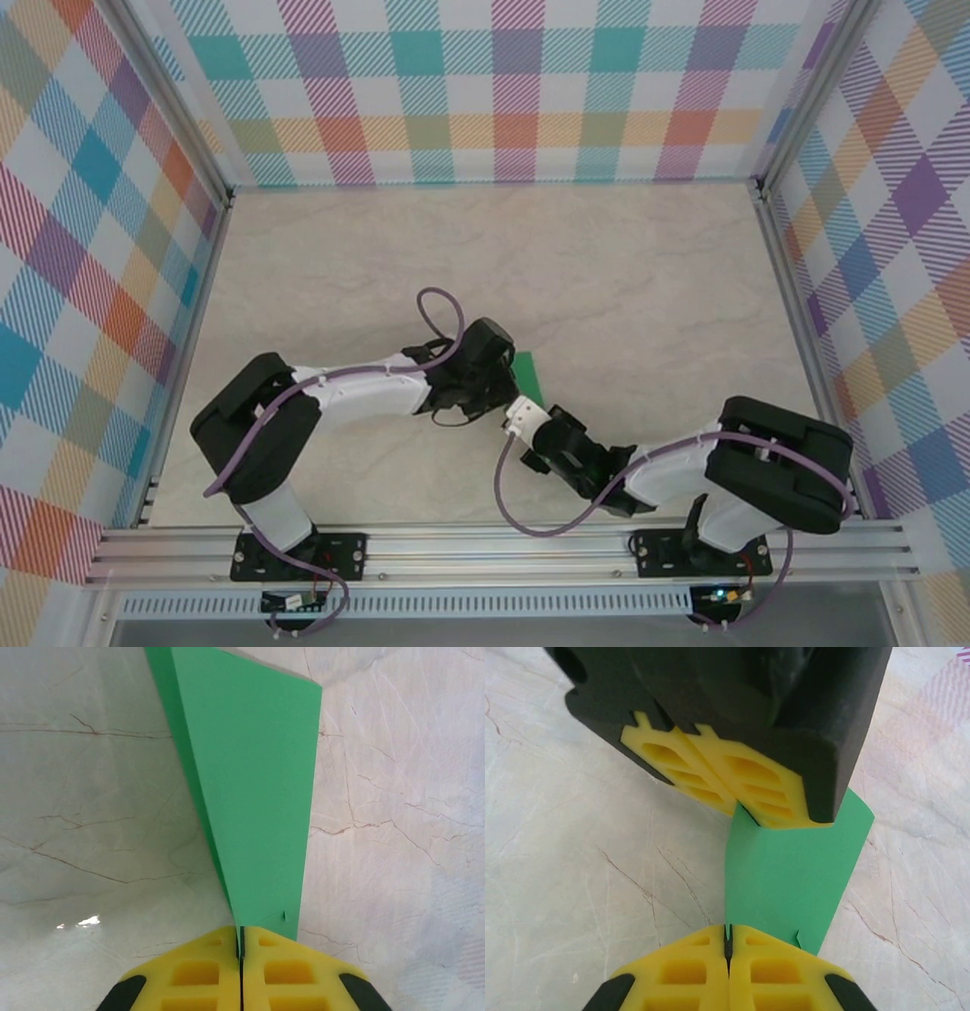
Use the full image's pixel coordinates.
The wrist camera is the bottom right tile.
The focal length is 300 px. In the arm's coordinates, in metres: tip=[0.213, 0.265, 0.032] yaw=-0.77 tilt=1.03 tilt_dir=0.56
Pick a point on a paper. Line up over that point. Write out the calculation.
Paper: pixel (788, 874)
Going straight down, the gripper lands at: (704, 953)
Error right in the image ≈ 0.038 m
Error up in the image ≈ 0.035 m
Image right, in the arm's axes = (cos(yaw), sin(yaw)) = (cos(-0.77), sin(-0.77)) = (0.718, -0.696)
Image up, in the arm's axes = (-sin(yaw), cos(yaw)) = (0.696, 0.718)
Move = error right × image right + error up × image up = 0.038 × (0.718, -0.696) + 0.035 × (0.696, 0.718) = (0.052, -0.001) m
Target = tip + move = (0.213, 0.265) + (0.052, -0.001) = (0.265, 0.264) m
Distance to move = √(0.052² + (-0.001)²) = 0.052 m
Lined up before moving (within 0.02 m)? 0.052 ≥ 0.02, so no
